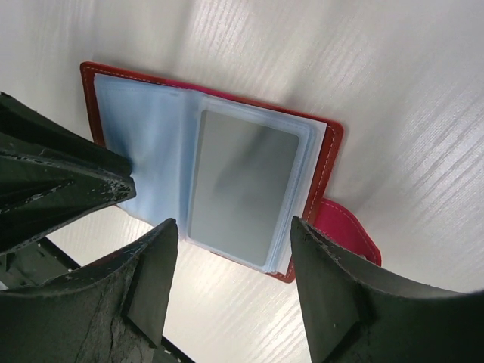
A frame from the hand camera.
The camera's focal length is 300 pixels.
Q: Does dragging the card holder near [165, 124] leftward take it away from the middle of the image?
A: yes
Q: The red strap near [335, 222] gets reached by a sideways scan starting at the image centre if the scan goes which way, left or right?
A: right
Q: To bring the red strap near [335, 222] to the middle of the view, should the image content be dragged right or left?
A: left
